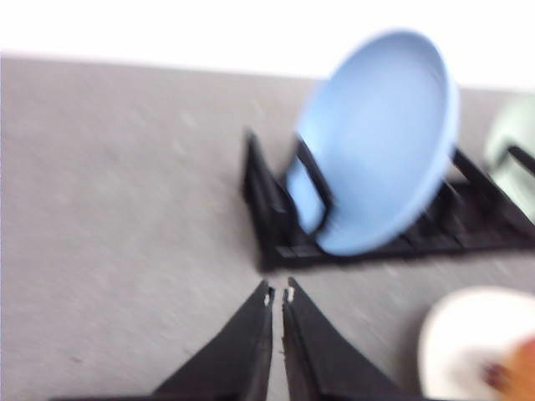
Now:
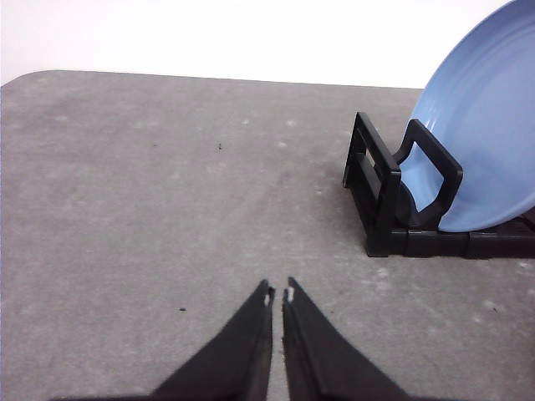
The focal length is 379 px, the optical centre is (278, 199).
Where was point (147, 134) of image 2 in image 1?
[26, 142]
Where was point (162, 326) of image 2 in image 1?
[58, 383]
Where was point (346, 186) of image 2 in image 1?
[244, 201]
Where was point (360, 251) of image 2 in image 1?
[255, 272]
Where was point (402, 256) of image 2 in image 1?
[292, 273]
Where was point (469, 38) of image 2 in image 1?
[350, 63]
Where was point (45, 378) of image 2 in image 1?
out of view
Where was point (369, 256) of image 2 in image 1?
[263, 276]
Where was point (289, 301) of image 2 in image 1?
on the gripper
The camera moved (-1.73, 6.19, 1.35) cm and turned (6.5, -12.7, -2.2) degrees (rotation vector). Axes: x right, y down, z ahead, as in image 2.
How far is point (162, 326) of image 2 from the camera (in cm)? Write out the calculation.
In image 1: (58, 383)
Lens distortion: small
With the camera's turn undone = (58, 383) rotated by (-6.5, 12.7, 2.2) degrees = (143, 411)
Disparity in y = 411 - 326 = 85 px
Pixels from centre = 411 - 199 = 212 px
Depth = (focal length · move down - pixels from centre · move ahead) / disparity = (379 · 6.19 - 212 · 1.35) / 85 = (2346.01 - 286.2) / 85 = 2059.81 / 85 = 24.2 cm
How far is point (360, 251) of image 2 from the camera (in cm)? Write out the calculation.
In image 1: (255, 272)
Lens distortion: small
With the camera's turn undone = (255, 272) rotated by (-6.5, 12.7, 2.2) degrees = (336, 320)
Disparity in y = 320 - 251 = 69 px
Pixels from centre = 320 - 199 = 121 px
Depth = (focal length · move down - pixels from centre · move ahead) / disparity = (379 · 6.19 - 121 · 1.35) / 69 = (2346.01 - 163.35) / 69 = 2182.66 / 69 = 31.6 cm
